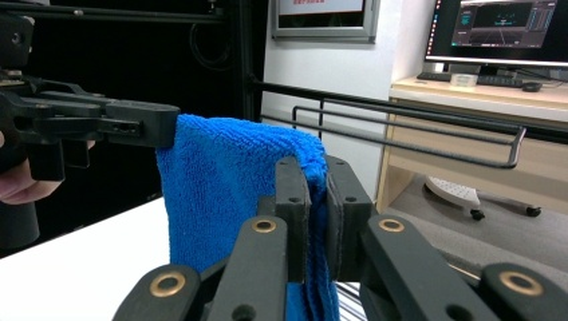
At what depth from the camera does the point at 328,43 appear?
150.8 centimetres

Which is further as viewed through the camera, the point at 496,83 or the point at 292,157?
the point at 496,83

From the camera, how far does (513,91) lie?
120.1cm

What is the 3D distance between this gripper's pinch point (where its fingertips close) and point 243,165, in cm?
4.9

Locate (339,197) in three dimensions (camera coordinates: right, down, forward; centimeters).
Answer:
(1.5, 1.0, 8.0)

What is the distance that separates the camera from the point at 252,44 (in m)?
1.509

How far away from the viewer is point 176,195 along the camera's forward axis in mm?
195

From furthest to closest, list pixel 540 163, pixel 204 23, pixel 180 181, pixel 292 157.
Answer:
pixel 204 23
pixel 540 163
pixel 180 181
pixel 292 157

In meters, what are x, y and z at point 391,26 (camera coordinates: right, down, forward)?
(0.484, -0.601, 1.295)

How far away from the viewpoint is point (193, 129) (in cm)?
18.1

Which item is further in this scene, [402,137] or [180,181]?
[402,137]

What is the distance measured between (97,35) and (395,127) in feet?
4.530

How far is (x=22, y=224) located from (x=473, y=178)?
1.500m

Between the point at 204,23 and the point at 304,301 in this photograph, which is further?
the point at 204,23

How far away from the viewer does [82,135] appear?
170 millimetres

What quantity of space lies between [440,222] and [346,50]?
1064 millimetres

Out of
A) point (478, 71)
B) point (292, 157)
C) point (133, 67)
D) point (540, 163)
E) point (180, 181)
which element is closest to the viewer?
point (292, 157)

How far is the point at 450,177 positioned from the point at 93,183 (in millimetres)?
1684

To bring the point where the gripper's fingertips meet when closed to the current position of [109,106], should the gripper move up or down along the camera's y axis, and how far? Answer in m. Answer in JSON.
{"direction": "up", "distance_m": 0.039}

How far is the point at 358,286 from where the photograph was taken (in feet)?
1.352

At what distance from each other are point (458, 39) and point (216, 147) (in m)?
1.733

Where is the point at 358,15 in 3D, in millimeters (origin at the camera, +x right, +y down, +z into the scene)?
(350, -679, 1356)

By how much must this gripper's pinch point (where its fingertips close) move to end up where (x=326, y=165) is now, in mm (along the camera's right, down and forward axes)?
(6, -5, -11)

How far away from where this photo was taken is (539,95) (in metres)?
1.106

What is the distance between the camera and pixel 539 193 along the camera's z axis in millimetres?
1151

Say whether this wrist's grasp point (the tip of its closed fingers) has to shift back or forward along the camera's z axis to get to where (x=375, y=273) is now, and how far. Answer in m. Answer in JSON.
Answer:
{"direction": "back", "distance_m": 0.044}

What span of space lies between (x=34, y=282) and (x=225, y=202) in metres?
0.432
